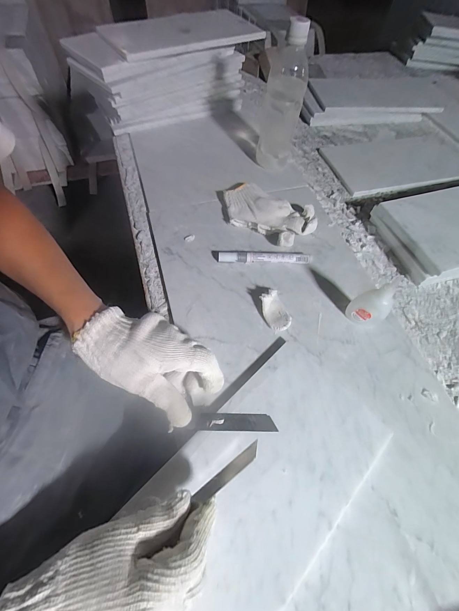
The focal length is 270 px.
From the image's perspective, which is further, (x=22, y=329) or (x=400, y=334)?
(x=400, y=334)

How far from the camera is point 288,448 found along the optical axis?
287mm

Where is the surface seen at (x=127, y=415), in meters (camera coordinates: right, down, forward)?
(-0.124, 0.134, 0.331)

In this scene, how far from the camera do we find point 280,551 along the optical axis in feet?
0.801

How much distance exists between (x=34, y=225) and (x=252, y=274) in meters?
0.277

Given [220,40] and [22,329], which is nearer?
[22,329]

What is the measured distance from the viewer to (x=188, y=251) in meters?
0.427

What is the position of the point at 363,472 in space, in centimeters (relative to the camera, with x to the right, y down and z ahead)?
(13.9, 17.3, 28.0)

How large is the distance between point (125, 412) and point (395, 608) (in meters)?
0.319

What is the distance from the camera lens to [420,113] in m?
0.699

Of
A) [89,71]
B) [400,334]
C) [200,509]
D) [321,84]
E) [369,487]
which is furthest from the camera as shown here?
[321,84]

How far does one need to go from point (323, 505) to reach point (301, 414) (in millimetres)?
83

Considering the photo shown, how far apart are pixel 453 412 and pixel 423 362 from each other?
0.214ft

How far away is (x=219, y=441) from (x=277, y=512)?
0.083 meters

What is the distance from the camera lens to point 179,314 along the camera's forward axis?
1.219 feet

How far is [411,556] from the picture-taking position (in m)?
0.258

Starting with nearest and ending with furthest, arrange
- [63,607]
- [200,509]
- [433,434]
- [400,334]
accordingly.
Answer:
[63,607] → [200,509] → [433,434] → [400,334]

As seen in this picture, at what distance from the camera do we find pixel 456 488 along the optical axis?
28.9 centimetres

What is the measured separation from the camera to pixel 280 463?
0.280 meters

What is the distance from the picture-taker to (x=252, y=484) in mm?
268

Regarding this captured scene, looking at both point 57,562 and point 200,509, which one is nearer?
point 57,562

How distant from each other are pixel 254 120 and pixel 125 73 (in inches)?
10.88

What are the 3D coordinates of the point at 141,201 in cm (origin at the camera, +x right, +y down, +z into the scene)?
(-16.0, -18.9, 49.2)
